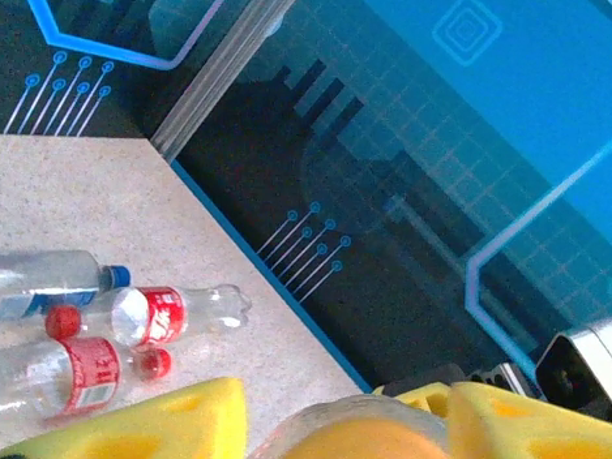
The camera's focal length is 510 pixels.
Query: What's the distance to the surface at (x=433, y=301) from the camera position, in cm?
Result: 75.2 centimeters.
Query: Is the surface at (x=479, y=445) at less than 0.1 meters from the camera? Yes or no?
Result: Yes.
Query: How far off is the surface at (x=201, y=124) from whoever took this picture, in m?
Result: Roughly 0.886 meters.
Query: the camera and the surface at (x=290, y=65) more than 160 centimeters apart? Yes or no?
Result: No.
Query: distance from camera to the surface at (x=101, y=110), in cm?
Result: About 74.7 centimeters.
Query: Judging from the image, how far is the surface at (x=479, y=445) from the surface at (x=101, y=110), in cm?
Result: ~77.5 centimeters
